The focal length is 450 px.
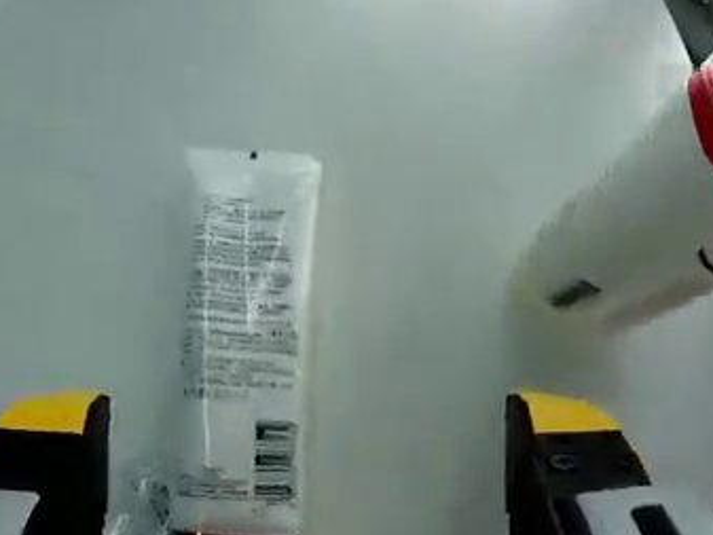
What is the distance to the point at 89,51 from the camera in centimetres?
19.7

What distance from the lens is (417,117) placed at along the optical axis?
226 millimetres

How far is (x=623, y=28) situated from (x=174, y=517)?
48.3 cm

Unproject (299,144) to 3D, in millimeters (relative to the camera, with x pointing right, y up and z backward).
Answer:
(-26, 57, -204)

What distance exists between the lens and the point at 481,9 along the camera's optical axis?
0.278 meters

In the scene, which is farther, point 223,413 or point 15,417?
point 223,413

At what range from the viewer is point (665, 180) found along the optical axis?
11.1 cm

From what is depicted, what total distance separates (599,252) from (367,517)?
130 mm

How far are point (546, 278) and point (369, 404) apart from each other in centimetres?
8.9

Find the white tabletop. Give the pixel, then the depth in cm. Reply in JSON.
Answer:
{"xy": [32, 115], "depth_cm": 17.7}

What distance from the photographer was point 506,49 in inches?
10.46

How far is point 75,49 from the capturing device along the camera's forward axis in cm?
19.6

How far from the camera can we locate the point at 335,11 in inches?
9.57

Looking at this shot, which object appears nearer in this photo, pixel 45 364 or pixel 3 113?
pixel 45 364

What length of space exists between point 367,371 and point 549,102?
0.203 meters

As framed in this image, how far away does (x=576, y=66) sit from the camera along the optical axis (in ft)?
0.919

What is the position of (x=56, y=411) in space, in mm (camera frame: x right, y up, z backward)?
(-68, -37, -85)

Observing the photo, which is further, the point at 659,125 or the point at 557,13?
the point at 557,13
